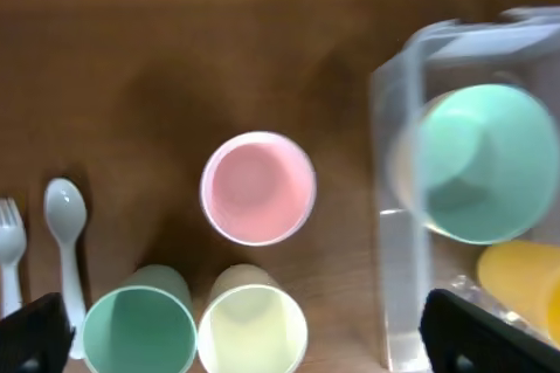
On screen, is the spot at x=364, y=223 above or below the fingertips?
above

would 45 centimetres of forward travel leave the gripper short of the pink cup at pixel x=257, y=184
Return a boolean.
false

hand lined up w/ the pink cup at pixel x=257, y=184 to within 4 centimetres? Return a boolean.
false

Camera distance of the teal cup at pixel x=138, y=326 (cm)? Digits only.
33.0

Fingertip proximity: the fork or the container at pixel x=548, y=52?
fork

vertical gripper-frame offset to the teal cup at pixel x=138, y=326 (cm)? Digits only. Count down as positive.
+19.0

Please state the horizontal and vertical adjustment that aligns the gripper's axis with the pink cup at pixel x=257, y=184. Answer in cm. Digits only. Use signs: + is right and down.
[+0.6, +8.4]

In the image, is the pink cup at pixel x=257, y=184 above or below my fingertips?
above

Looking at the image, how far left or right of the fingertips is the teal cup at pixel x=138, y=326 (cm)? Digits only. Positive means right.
-9.8

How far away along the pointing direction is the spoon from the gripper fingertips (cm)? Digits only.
21.5

